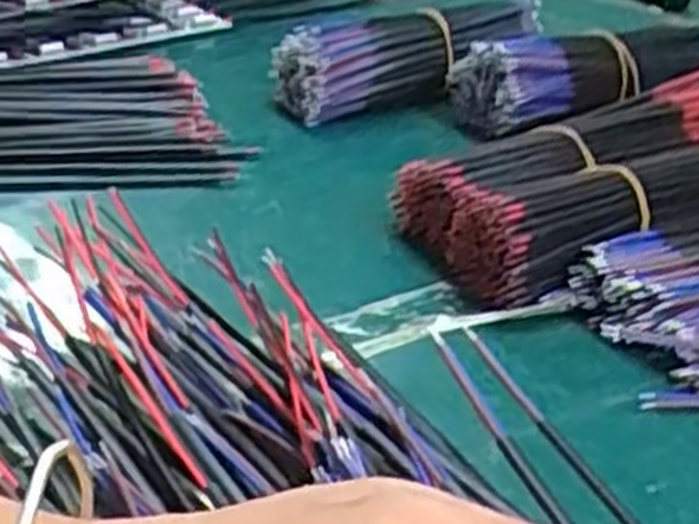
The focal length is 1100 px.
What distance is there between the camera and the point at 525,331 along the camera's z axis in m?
0.417

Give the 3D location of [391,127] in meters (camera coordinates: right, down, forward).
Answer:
(0.021, -0.070, 0.581)

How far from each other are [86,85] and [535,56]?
0.748ft

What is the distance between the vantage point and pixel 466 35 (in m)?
0.607

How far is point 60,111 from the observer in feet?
1.762

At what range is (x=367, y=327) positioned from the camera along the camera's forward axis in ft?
1.360

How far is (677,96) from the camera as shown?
1.805ft

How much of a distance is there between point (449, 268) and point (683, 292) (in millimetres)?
88

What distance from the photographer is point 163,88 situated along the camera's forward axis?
563 millimetres

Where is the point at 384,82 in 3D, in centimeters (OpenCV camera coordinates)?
(1.8, -9.5, 59.4)

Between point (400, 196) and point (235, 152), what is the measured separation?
0.093 meters

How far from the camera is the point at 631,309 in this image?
40.7 cm

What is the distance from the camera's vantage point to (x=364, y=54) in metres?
0.588

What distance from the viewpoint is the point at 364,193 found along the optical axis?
1.691 feet

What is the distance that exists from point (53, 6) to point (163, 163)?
171mm

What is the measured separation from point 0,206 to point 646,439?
0.952 ft

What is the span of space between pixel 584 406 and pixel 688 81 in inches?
9.59

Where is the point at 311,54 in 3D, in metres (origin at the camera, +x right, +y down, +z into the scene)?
(-0.020, -0.107, 0.576)
